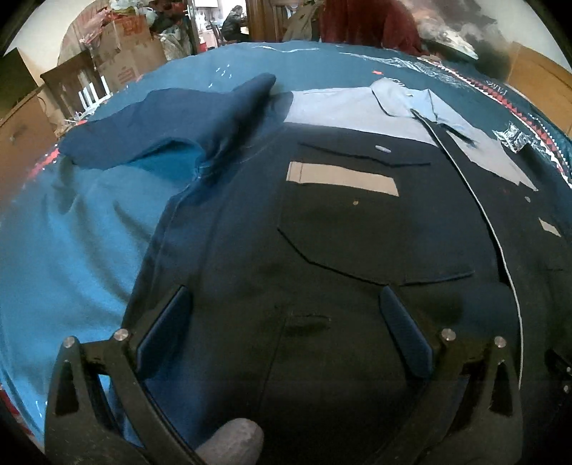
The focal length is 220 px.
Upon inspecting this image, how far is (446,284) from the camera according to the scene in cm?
10.5

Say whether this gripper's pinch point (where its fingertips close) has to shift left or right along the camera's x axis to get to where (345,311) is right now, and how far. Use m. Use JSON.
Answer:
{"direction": "right", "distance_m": 0.031}

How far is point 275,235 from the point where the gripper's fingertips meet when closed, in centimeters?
3.0

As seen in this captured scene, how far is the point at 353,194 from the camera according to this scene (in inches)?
5.86

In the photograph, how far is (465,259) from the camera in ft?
0.37

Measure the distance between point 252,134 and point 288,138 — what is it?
0.124 feet

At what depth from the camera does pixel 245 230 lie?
0.13 metres

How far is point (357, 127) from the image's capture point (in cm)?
21.0

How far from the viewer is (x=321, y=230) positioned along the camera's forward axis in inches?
5.19

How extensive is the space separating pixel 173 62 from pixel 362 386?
0.81m

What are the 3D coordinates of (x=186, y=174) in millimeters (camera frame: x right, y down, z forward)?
(-81, -43, 163)

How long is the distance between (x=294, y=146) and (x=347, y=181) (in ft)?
0.20

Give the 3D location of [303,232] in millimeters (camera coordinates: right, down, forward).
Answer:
(11, 4, 131)

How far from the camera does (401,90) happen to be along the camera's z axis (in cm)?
27.4

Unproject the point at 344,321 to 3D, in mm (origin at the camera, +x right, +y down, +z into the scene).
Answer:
(29, 47, 99)

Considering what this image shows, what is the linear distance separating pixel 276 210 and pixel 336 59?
0.51 m

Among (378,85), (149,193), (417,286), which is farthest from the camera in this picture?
(378,85)

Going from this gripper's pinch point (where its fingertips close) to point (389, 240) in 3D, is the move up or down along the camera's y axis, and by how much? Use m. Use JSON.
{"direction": "up", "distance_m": 0.026}

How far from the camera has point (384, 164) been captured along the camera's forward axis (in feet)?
0.56

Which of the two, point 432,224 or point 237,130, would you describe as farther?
point 237,130

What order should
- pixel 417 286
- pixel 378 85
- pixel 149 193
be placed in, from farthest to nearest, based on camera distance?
pixel 378 85 → pixel 149 193 → pixel 417 286

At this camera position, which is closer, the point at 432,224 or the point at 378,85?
the point at 432,224

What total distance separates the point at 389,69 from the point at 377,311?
567 millimetres

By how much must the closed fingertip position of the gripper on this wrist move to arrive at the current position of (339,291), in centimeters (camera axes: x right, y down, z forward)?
(2.9, -0.1, -2.1)

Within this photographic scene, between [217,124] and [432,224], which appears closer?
[432,224]

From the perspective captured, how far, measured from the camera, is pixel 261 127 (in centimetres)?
21.0

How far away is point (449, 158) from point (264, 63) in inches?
16.48
